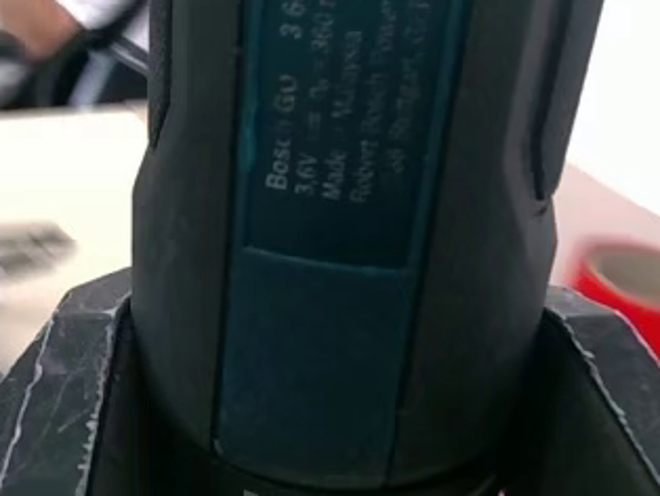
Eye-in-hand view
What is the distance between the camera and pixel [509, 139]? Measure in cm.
6.1
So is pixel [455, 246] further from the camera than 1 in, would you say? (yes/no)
Yes
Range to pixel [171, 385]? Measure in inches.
2.8
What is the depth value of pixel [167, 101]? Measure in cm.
6.3
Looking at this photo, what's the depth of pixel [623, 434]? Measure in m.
0.065
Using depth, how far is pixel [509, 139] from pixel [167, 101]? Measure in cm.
2.6
